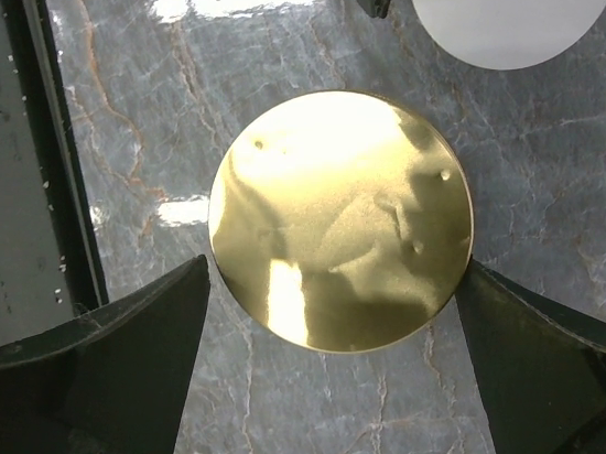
(1) Which one is more distant from the lens: the white disc seen at (501,8) or the shiny gold metal lid seen at (343,223)?
Solution: My answer is the white disc.
(2) Could a parallel gripper set to 0.15 meters close around the shiny gold metal lid seen at (343,223)? Yes or no?
Solution: yes
(3) What's the spatial distance between the white disc seen at (501,8) and the shiny gold metal lid seen at (343,223)? A rough figure will do.
Solution: Somewhere around 0.12 meters.
